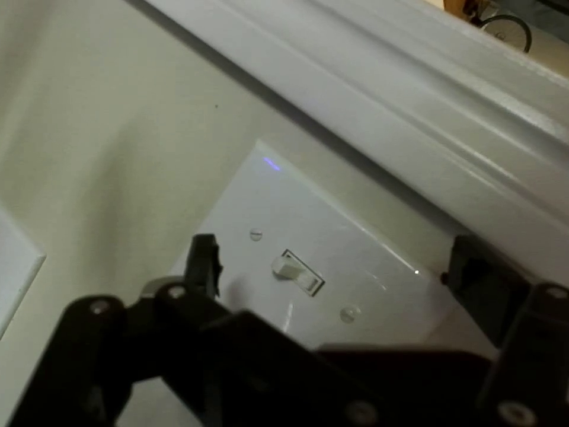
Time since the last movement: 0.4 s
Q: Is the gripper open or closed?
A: It is open.
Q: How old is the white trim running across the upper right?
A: I can't tell how old the trim is from this photo.
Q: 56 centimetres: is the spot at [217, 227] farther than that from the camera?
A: No.
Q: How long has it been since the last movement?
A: 0.4 s
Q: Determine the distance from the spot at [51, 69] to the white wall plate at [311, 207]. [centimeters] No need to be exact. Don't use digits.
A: Twenty-one centimetres.
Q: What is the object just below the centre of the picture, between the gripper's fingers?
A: A light switch.
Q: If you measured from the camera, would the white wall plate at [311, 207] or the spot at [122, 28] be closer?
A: The white wall plate at [311, 207].
